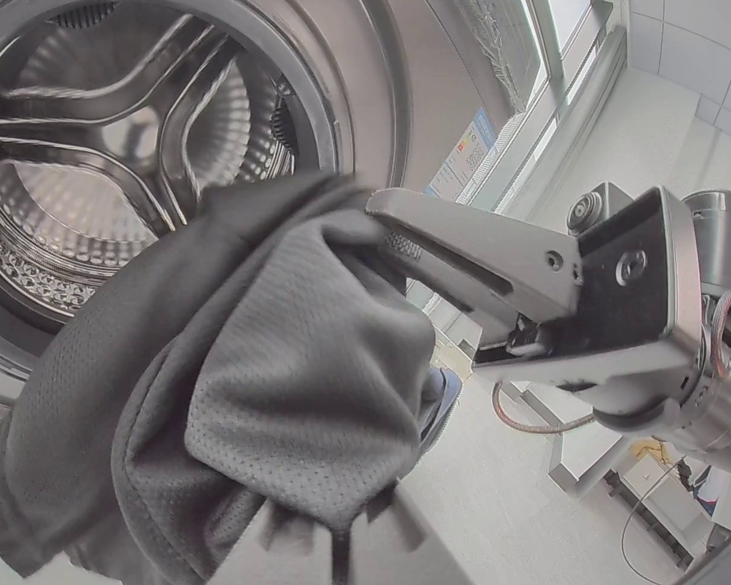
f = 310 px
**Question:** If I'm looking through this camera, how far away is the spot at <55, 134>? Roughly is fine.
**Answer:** About 10 inches

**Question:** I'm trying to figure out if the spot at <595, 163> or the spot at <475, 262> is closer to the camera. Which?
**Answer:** The spot at <475, 262>

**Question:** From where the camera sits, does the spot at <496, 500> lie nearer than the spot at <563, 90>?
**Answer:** Yes

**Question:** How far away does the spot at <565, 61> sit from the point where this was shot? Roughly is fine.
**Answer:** About 62 inches

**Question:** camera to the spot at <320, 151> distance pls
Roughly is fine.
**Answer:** About 9 inches

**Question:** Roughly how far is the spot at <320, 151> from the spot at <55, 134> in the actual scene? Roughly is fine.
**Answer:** About 15 inches

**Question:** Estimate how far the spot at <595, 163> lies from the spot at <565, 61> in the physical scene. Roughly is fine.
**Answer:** About 29 inches

